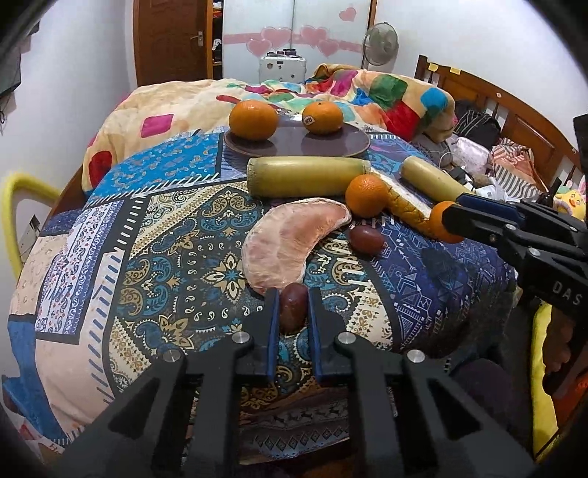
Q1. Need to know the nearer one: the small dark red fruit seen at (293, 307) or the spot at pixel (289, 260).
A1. small dark red fruit seen at (293, 307)

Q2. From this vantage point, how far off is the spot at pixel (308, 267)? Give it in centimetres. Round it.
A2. 15

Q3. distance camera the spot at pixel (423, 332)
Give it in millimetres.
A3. 123

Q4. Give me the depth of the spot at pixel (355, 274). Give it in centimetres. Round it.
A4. 15

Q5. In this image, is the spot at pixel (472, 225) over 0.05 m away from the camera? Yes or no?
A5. Yes

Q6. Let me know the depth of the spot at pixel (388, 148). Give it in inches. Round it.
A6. 12

